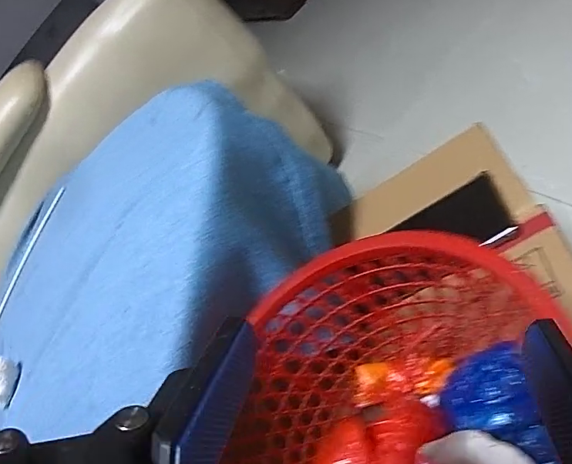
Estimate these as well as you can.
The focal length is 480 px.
Query: Who is nearer to the camera, the red plastic bag @ [377, 455] or the surface at [85, 45]?
Result: the red plastic bag @ [377, 455]
Query: Who is nearer to the camera, the surface at [173, 147] or the surface at [395, 107]?
Result: the surface at [173, 147]
Query: Who is nearer to the camera, the surface at [285, 217] or the surface at [478, 383]?
Result: the surface at [478, 383]
Query: Who is nearer to the camera, the surface at [114, 255] or the surface at [193, 228]?
Result: the surface at [193, 228]
Query: Please determine how far apart the surface at [114, 255] and the red plastic bag @ [377, 455] are. (in cm)
Result: approximately 31.1 centimetres
